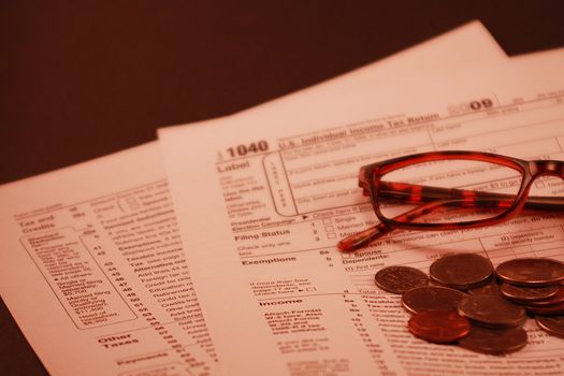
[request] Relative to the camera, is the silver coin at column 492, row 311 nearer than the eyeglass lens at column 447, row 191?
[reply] yep
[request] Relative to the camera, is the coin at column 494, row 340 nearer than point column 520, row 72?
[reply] yep
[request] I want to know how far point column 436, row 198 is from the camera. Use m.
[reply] Depth: 0.338 m.
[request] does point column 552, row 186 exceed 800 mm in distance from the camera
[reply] nope
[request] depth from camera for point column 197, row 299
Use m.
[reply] 0.309 m or so.
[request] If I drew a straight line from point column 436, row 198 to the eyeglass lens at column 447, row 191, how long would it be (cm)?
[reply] Somewhere around 0.5 cm.
